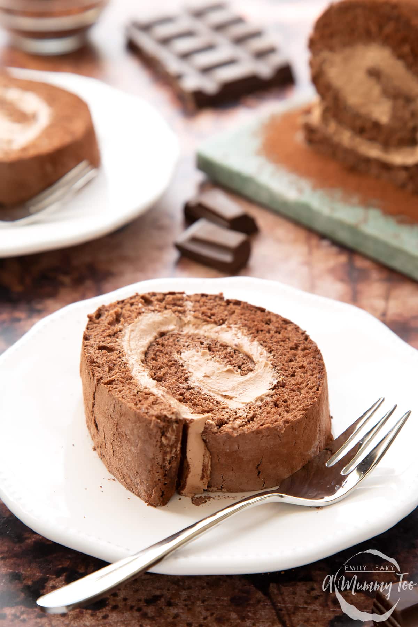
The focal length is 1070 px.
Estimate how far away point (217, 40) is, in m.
0.67
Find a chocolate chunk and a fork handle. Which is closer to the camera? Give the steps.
Chocolate chunk: at (214, 246), depth ≈ 49.1 cm
Fork handle: at (138, 560), depth ≈ 31.6 cm
Depths: 31.6 < 49.1
Closer: fork handle
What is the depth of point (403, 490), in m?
0.34
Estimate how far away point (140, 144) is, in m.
0.55
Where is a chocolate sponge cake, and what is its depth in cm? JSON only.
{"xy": [201, 394], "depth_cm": 36.0}
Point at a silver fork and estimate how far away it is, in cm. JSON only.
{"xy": [292, 491], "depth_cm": 34.5}
